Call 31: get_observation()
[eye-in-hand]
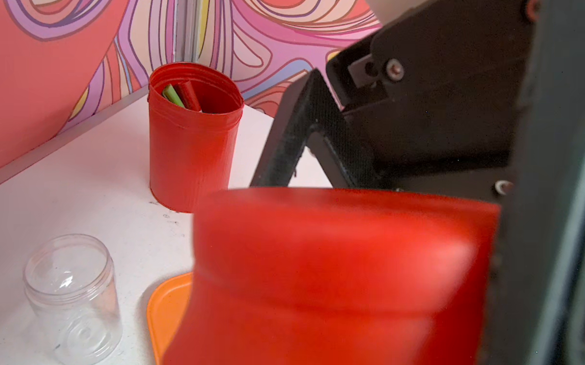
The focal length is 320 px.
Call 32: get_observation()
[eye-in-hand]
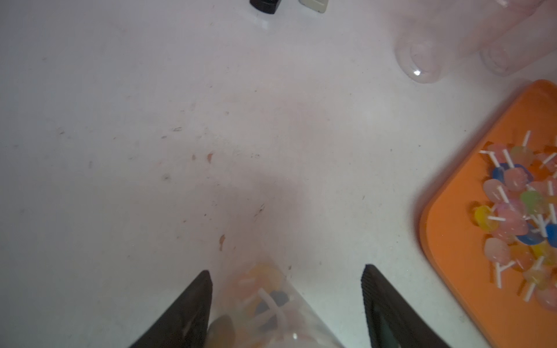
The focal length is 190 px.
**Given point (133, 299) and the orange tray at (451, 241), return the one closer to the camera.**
Point (133, 299).

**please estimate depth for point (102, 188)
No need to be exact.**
Approx. 139 mm.

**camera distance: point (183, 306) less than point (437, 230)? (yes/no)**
Yes.

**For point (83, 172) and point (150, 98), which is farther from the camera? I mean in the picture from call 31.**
Point (83, 172).

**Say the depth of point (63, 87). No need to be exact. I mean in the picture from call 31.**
Approx. 504 mm.

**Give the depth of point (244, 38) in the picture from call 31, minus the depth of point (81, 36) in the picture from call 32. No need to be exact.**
523 mm.

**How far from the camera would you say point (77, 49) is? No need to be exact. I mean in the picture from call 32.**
Approx. 160 mm.

